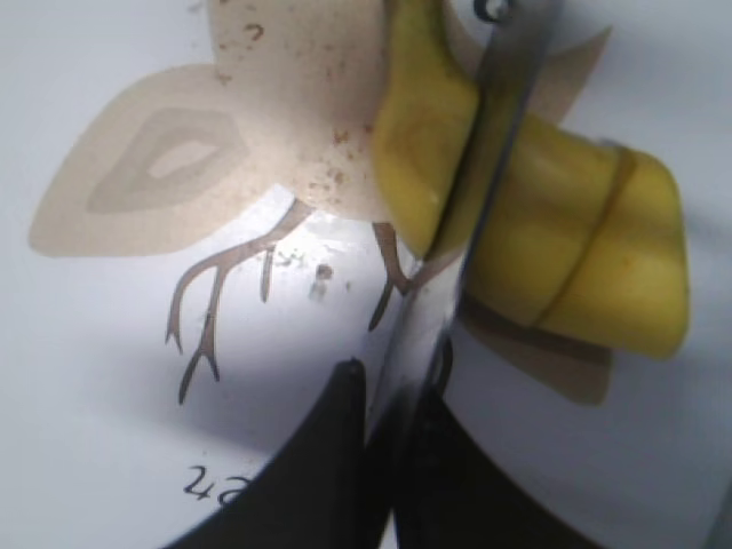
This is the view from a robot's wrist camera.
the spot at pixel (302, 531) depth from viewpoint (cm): 6
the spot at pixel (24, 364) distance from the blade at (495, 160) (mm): 112
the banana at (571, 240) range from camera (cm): 10
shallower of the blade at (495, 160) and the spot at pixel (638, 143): blade at (495, 160)
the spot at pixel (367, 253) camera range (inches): 5
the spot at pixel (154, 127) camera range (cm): 12
